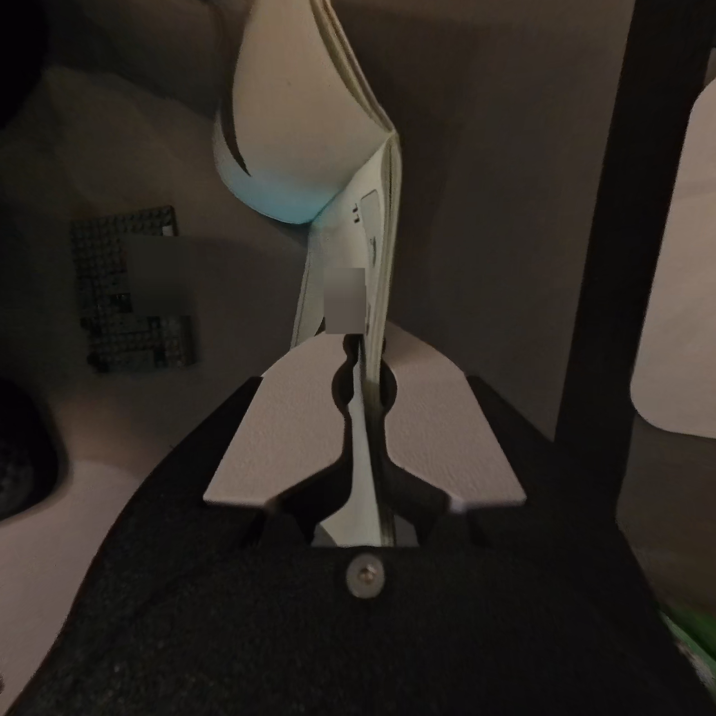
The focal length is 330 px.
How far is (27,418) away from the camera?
1.001ft

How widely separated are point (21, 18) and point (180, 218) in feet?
0.626

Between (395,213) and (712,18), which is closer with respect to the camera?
(395,213)

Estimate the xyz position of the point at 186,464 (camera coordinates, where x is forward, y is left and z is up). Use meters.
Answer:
(0.072, 0.036, -0.022)

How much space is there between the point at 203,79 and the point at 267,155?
0.159m

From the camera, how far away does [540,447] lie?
7.4 centimetres

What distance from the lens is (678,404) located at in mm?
217

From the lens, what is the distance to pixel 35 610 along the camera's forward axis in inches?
13.54

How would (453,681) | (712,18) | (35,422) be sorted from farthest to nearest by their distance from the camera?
(35,422)
(712,18)
(453,681)

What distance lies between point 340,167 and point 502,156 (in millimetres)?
136

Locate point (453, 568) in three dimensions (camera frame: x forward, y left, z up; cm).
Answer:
(5.1, -1.5, -3.2)

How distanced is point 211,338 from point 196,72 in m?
0.202

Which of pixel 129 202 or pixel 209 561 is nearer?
pixel 209 561

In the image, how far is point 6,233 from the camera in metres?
0.290

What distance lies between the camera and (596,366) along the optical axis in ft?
0.738

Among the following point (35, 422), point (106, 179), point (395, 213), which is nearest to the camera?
point (395, 213)

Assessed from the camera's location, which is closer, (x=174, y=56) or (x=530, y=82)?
(x=530, y=82)

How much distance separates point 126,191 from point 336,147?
0.771 ft

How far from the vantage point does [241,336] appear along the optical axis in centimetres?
26.6

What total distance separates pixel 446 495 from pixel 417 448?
0.012m

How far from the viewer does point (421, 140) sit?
8.80 inches

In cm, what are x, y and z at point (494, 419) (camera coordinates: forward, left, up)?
(8.1, -3.4, -1.5)

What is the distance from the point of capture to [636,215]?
0.208 metres
